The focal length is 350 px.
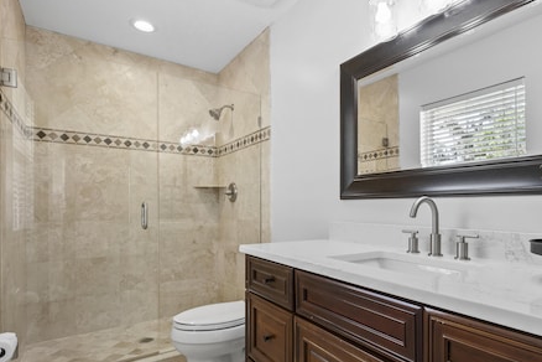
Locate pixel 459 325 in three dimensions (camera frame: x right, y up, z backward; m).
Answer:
(0.38, -0.29, -0.63)

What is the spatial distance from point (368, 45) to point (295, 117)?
0.69 m

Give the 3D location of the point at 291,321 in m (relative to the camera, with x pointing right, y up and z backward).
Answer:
(0.08, -0.50, -1.20)

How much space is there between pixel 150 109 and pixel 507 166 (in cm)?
269

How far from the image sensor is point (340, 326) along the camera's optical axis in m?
0.97

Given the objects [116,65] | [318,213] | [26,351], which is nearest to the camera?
[318,213]

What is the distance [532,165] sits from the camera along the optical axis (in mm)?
1003

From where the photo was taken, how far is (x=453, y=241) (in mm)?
1192

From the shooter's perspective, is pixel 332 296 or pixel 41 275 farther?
pixel 41 275

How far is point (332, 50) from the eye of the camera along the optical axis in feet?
6.44

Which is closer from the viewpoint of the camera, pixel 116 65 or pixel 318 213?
pixel 318 213

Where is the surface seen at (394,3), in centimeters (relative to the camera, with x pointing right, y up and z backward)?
(55, 78, -155)

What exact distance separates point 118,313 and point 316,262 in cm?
228

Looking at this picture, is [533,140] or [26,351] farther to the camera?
[26,351]

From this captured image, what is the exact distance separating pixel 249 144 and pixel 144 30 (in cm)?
109

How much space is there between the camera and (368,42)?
172 cm

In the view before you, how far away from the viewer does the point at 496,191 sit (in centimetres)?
109

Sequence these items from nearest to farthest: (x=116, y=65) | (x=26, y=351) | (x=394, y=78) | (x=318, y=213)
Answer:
(x=394, y=78) → (x=318, y=213) → (x=26, y=351) → (x=116, y=65)

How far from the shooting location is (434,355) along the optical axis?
678mm

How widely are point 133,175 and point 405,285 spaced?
8.48ft

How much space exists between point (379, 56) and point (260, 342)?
1382 millimetres

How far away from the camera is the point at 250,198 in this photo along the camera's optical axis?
9.00 ft

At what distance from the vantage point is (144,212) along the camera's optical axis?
2899 millimetres
